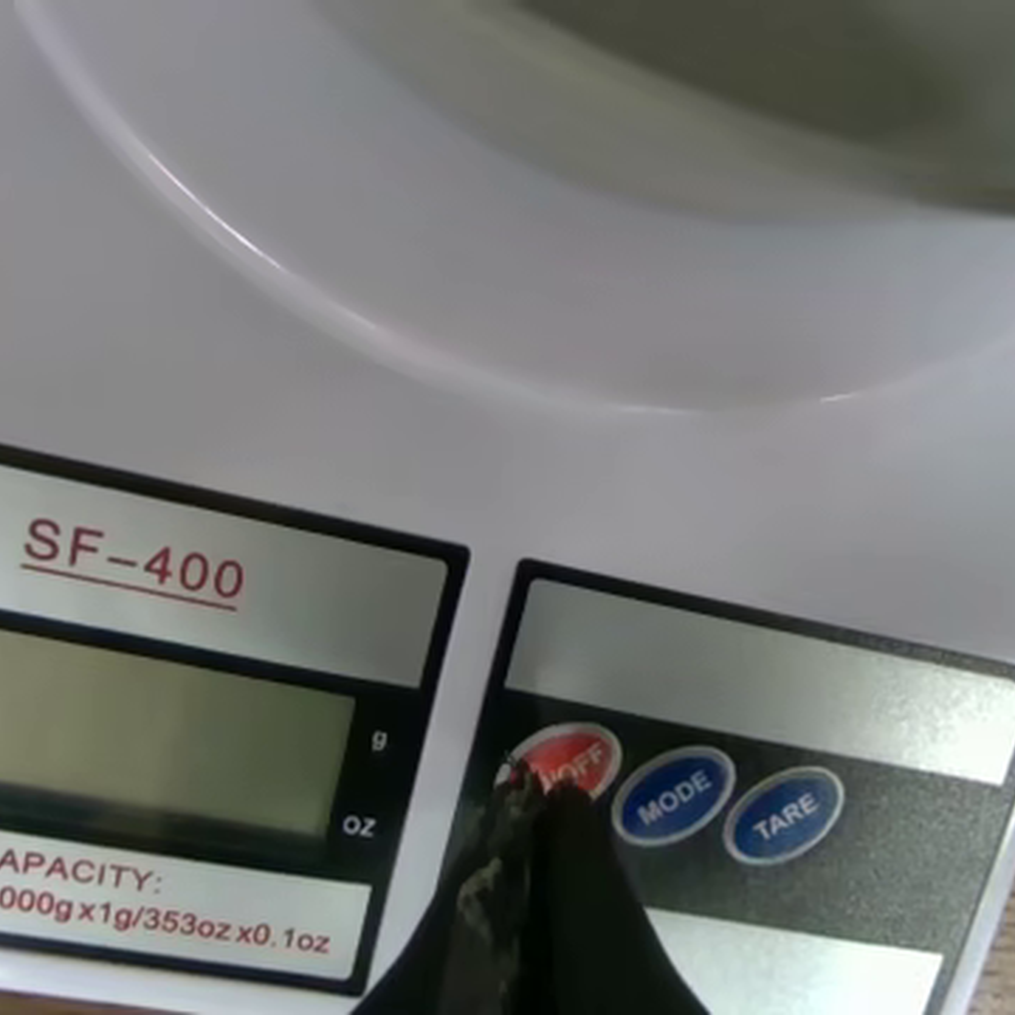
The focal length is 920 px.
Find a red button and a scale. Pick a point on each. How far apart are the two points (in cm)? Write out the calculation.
Red button: at (570, 751), depth ≈ 10.7 cm
Scale: at (221, 551), depth ≈ 9.8 cm
Gap in the image plane ≈ 4.5 cm
Depth gap = 10.7 - 9.8 = 0.9 cm
Total distance = √(gap in the image plane² + depth gap²) = √(4.5² + 0.9²) = 4.6 cm
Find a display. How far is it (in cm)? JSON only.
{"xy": [1, 706], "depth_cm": 9.8}
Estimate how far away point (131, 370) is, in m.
0.095
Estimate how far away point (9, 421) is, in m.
0.094
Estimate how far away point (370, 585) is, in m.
0.101
